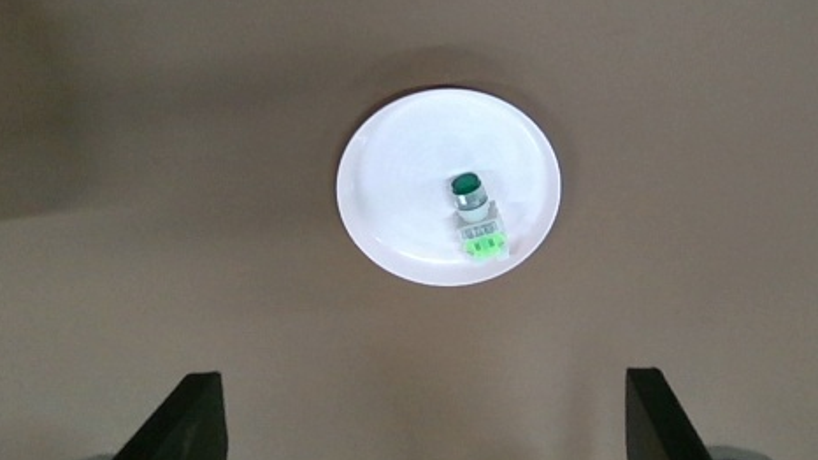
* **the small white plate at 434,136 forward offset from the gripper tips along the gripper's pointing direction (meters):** 0.39
